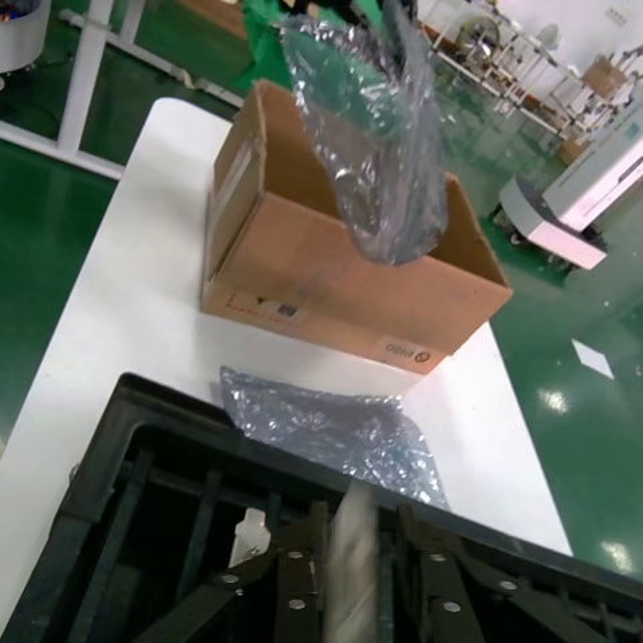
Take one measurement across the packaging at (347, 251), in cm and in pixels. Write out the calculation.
Actual span ≈ 36.2 cm
Edge pixels: (213, 184), (485, 320)
Apparent span = √((485 - 213)² + (320 - 184)²) = 304 px
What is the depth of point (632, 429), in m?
2.578
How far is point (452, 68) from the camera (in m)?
5.793
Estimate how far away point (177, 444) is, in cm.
28.7
